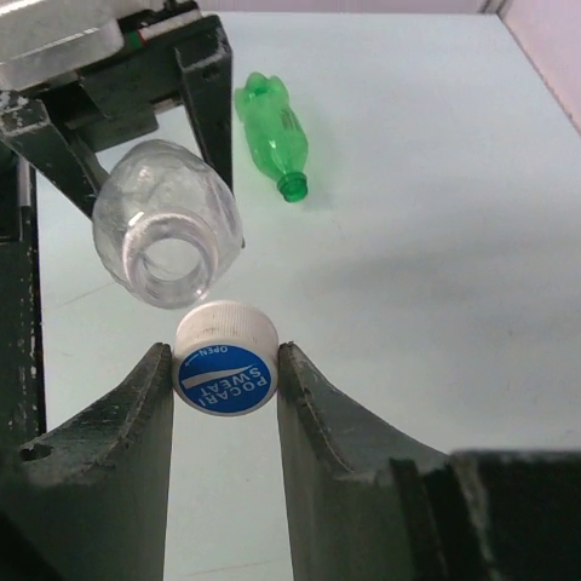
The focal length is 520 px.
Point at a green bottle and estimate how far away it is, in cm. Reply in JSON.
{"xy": [275, 126], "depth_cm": 54.2}
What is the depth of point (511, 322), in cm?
53.5
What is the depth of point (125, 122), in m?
0.258
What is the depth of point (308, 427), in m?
0.088
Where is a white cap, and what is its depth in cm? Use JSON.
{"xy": [224, 369], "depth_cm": 13.1}
